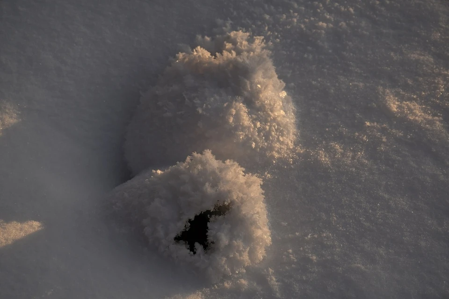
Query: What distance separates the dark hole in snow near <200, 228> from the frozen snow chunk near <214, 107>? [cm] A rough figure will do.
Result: around 22 cm
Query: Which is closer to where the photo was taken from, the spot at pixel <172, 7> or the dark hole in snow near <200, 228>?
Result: the dark hole in snow near <200, 228>
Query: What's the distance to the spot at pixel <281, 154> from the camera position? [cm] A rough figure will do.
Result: around 108 cm
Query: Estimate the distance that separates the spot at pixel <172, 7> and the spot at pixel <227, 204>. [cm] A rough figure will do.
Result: around 46 cm
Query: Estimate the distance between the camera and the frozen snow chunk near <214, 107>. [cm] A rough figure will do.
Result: around 104 cm
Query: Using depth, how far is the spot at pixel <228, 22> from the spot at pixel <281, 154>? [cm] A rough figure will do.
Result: around 30 cm
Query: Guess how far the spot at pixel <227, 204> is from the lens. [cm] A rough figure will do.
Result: around 96 cm
